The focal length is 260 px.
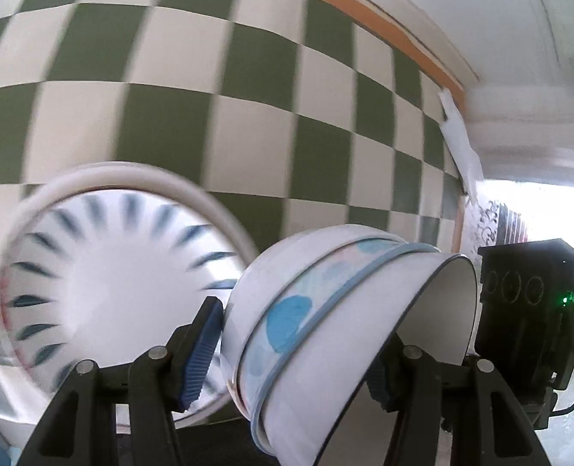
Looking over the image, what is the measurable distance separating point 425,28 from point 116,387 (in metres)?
0.540

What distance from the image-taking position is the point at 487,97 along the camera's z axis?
0.406 meters

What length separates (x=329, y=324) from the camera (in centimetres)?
7.5

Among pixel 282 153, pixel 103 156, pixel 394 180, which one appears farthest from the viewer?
pixel 394 180

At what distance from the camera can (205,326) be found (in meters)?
0.098

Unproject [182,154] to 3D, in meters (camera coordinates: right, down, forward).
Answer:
(-0.079, -0.059, 0.183)

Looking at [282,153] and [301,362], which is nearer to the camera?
[301,362]

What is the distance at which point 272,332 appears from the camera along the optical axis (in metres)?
0.085

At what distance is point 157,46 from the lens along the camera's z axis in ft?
0.505

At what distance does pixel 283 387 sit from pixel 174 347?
0.042m

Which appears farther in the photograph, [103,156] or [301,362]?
[103,156]

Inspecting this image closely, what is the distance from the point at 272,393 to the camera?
0.240 ft

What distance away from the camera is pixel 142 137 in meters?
0.165

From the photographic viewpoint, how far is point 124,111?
15.3 centimetres

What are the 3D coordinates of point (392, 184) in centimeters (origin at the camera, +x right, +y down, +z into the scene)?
(13.2, -6.0, 31.0)

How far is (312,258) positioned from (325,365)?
0.042 metres

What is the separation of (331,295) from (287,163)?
17.1 centimetres

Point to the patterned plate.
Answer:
(110,284)
